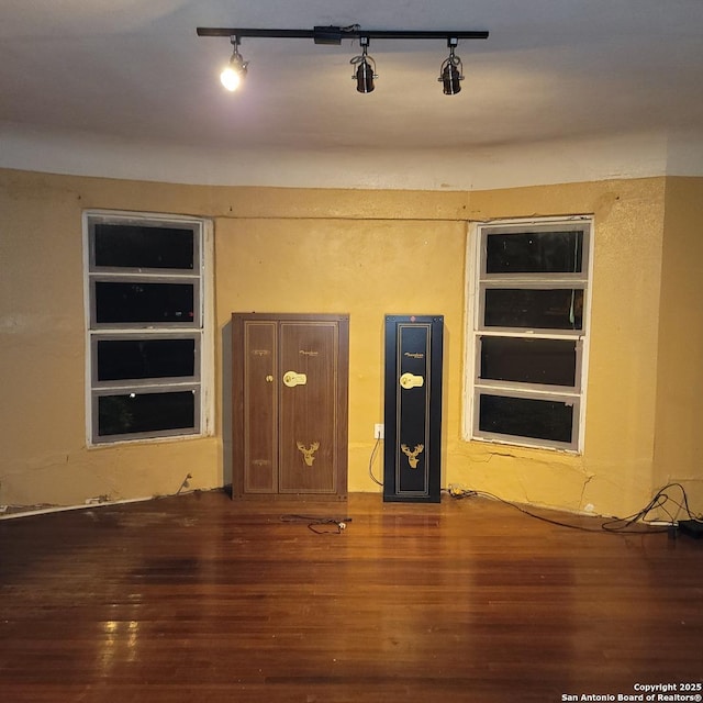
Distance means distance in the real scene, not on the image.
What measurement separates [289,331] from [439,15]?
8.23 ft

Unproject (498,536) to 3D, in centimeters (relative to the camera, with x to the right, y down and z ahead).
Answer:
(95, 119, 384)

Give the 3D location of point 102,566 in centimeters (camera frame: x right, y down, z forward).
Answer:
(-141, 122, 338)

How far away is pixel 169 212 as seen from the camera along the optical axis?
14.5ft

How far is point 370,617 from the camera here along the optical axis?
112 inches

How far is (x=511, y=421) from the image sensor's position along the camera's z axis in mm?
4551

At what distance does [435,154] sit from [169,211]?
1988 mm

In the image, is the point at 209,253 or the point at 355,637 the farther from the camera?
the point at 209,253

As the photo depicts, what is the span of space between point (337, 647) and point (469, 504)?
2.04 m

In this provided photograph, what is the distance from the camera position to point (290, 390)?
438 centimetres

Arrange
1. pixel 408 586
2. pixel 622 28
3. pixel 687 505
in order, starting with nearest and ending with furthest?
pixel 622 28 → pixel 408 586 → pixel 687 505

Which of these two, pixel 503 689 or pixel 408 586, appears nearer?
pixel 503 689

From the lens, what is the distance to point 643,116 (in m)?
3.43

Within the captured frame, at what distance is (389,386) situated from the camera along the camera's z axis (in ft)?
14.5

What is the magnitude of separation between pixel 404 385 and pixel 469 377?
593 mm

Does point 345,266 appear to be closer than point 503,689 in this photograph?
No

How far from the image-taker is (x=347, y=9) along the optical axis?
226cm

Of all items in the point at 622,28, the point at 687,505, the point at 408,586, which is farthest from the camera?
the point at 687,505

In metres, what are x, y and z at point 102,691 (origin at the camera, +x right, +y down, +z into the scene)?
(-0.97, 1.33, 2.33)

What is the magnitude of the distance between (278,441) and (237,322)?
92cm

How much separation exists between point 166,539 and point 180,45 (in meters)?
2.80

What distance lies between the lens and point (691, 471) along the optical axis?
4031mm

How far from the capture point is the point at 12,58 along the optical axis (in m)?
2.73
